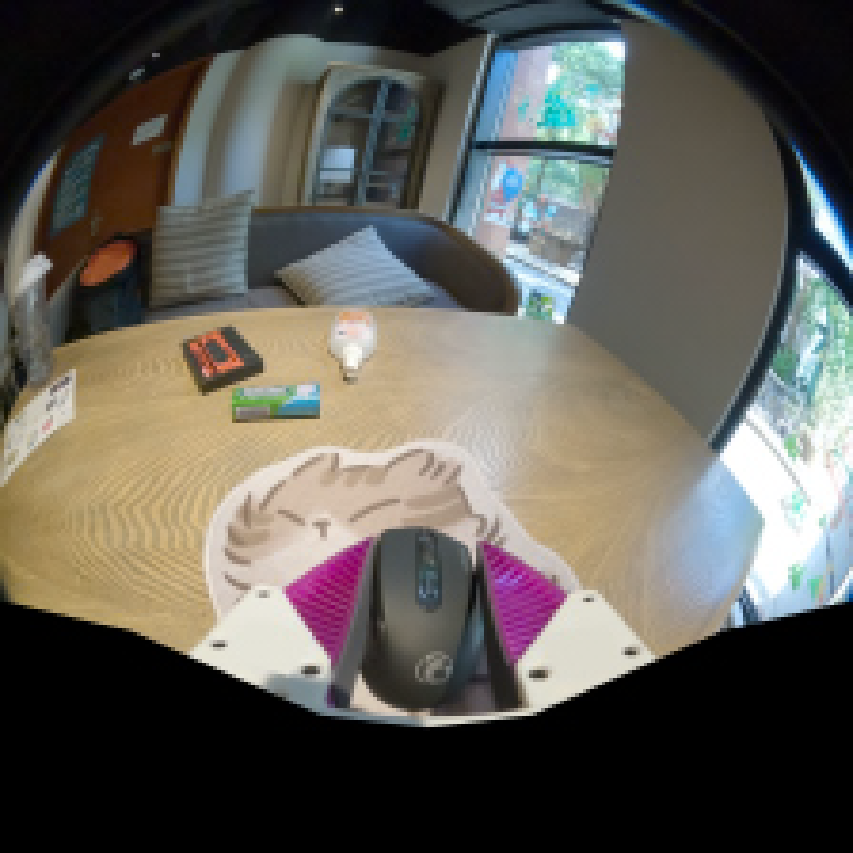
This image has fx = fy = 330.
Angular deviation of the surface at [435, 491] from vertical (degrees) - 89 deg
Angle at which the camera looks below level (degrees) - 39 deg
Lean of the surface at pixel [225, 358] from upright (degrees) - 89 deg
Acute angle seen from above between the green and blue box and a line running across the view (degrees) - 18 deg
